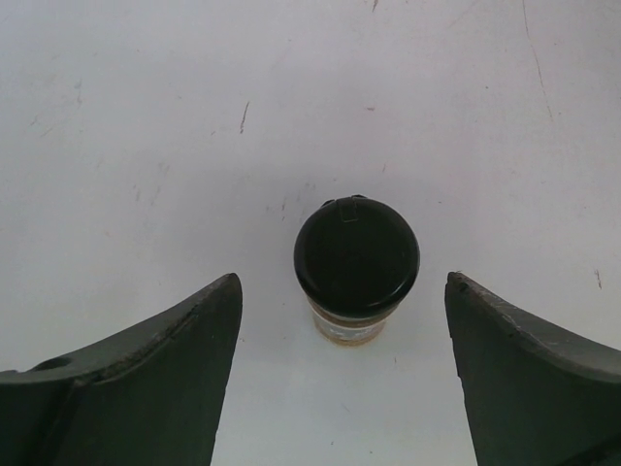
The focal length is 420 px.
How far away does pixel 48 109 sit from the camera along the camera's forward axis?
0.966ft

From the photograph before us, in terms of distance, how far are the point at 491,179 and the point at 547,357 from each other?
0.663 feet

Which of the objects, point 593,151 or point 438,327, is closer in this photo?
point 438,327

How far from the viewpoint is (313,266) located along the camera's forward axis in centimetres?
13.2

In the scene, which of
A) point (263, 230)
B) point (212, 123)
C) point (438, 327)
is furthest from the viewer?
point (212, 123)

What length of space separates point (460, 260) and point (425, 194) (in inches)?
1.82

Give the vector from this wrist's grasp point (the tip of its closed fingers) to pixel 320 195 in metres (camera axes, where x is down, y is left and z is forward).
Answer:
(-0.041, 0.005, 0.109)

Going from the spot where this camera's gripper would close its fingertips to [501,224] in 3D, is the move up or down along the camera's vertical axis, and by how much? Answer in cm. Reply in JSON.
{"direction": "up", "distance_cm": 2.3}

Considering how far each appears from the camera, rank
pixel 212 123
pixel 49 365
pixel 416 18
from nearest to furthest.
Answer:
pixel 49 365, pixel 212 123, pixel 416 18

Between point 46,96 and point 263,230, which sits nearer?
point 263,230

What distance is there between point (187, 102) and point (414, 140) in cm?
15.5

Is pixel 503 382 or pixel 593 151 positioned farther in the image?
pixel 593 151

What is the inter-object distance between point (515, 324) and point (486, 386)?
0.021 meters

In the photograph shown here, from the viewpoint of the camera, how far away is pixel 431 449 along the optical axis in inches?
7.96

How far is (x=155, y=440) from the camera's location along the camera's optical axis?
0.278ft

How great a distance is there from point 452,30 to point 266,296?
23.5cm

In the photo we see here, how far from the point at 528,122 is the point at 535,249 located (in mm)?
91

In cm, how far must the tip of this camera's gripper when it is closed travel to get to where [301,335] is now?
8.9

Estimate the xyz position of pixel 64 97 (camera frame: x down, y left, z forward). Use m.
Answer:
(-0.092, 0.166, 0.297)

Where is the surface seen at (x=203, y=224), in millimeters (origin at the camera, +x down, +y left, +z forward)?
(-5, 63, 256)

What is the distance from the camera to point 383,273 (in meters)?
0.129

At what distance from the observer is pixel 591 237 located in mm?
235

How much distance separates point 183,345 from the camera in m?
0.098

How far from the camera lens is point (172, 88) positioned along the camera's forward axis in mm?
295

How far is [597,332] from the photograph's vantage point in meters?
0.215

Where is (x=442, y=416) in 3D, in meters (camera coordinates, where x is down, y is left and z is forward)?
(0.094, -0.068, 0.207)

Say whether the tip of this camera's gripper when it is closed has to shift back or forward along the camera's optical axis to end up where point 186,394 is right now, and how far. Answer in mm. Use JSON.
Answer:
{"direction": "back", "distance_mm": 49}
